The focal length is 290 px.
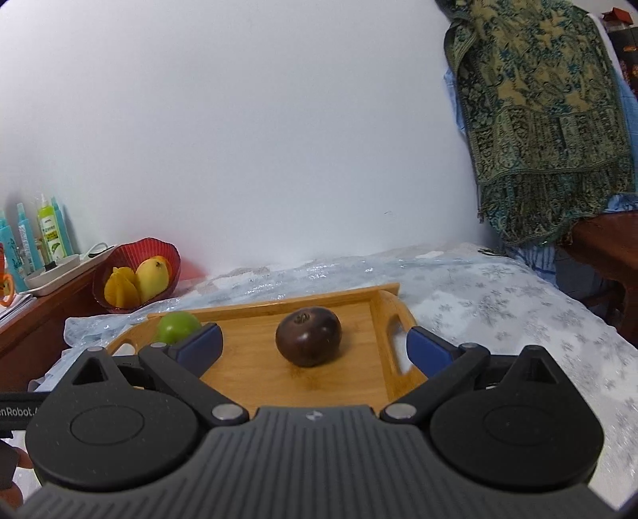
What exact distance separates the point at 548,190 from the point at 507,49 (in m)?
0.331

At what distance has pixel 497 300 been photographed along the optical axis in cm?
34.1

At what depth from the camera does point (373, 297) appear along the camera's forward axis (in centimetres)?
38.0

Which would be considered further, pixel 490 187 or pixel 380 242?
pixel 380 242

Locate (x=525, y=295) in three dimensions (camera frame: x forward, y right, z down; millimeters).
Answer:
(337, 295, 58)

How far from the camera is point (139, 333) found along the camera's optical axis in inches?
14.25

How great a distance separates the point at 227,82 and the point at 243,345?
0.579 metres

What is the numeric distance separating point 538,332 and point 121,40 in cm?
108.2

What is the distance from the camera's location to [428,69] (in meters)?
0.565

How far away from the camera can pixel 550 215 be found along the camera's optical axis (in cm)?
49.8

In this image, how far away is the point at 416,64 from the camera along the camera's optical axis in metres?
0.564

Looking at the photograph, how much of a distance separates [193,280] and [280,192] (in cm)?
30.4

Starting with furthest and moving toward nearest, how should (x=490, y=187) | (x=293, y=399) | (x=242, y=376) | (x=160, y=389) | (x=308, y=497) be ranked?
1. (x=490, y=187)
2. (x=242, y=376)
3. (x=293, y=399)
4. (x=160, y=389)
5. (x=308, y=497)

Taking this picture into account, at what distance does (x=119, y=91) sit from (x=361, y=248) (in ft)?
2.547

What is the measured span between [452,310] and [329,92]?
0.520 m

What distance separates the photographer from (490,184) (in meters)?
0.543

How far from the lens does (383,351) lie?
0.280 metres

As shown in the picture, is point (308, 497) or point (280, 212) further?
point (280, 212)

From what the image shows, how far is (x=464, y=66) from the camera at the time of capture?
0.517 metres

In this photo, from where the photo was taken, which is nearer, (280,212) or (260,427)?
(260,427)

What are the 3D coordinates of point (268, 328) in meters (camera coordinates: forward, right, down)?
(0.368, -0.059, 0.095)

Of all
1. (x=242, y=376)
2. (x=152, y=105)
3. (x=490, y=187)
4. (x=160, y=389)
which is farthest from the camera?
(x=152, y=105)

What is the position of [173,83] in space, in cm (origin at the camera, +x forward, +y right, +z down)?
(58.4, -34.9, -41.9)
